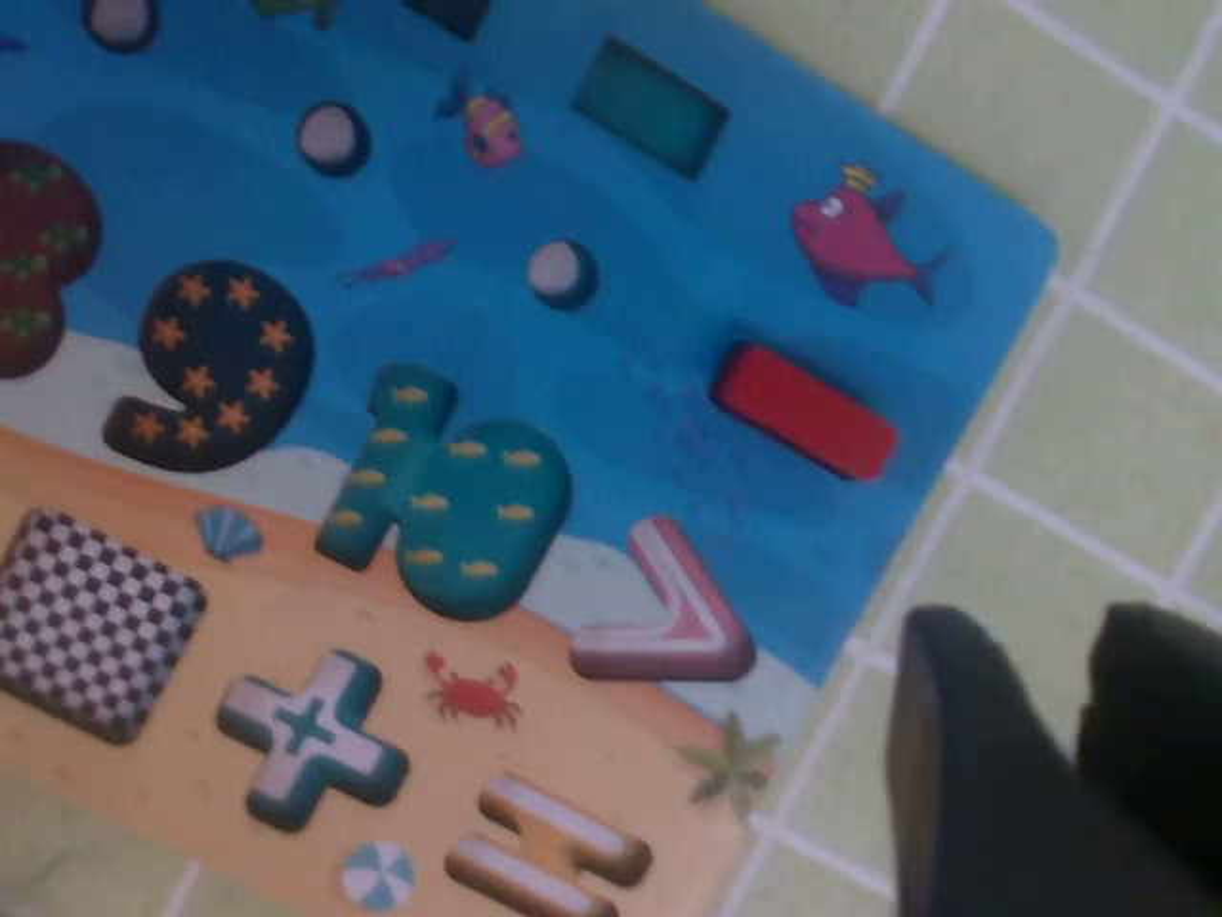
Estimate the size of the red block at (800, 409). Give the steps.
Actual size ≈ 3.7 cm
Edges: (722, 366), (888, 459)
Apparent size = √((888 - 722)² + (459 - 366)²) = 190 px
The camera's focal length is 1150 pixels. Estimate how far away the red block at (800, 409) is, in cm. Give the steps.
Depth = focal length · actual size / apparent size = 1150 · 3.7 / 190 = 22.4 cm
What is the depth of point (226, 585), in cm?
22.1
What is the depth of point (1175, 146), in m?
0.229
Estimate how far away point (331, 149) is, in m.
0.214
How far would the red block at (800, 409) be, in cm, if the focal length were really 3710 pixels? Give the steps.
Depth = focal length · actual size / apparent size = 3710 · 3.7 / 190 = 72.2 cm
